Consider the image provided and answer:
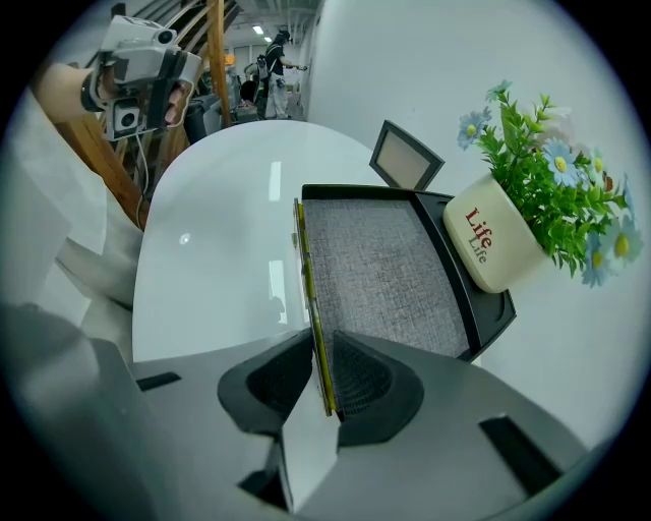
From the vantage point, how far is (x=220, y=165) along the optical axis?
0.867 ft

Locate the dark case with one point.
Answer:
[476, 314]

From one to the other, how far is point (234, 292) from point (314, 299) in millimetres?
106

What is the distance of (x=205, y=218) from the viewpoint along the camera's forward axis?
0.665 feet

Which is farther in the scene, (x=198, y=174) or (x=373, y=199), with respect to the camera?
(x=198, y=174)

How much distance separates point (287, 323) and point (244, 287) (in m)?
0.066

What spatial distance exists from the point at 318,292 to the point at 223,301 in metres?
0.120

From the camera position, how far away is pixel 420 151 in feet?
0.683

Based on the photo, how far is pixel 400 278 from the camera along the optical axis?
136 millimetres

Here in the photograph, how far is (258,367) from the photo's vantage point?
57 mm

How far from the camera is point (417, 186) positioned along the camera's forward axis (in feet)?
0.804

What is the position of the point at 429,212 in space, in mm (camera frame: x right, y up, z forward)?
(128, 56, 165)

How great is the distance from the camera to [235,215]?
0.213m

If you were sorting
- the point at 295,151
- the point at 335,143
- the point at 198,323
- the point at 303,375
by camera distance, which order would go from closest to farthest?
the point at 303,375 < the point at 198,323 < the point at 295,151 < the point at 335,143

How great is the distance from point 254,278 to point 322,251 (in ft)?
0.314

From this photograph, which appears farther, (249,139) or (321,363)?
(249,139)

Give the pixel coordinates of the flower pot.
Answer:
(490, 245)

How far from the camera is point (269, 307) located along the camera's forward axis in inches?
6.45

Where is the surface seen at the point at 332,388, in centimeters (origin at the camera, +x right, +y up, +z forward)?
(0.5, -10.2, 9.9)
